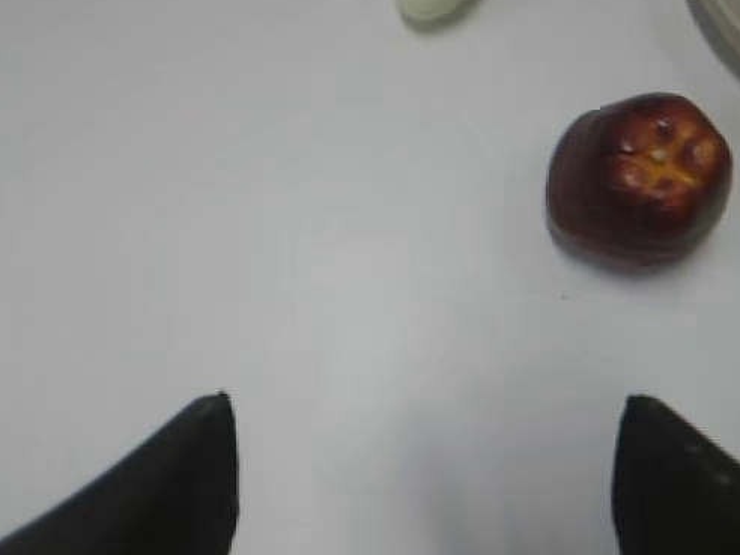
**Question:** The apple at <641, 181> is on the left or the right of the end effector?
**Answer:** I'd say right.

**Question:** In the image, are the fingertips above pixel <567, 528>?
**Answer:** Yes.

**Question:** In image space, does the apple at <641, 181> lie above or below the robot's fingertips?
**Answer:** In the camera image, the apple at <641, 181> is above the robot's fingertips.

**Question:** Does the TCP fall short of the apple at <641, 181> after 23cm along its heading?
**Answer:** No

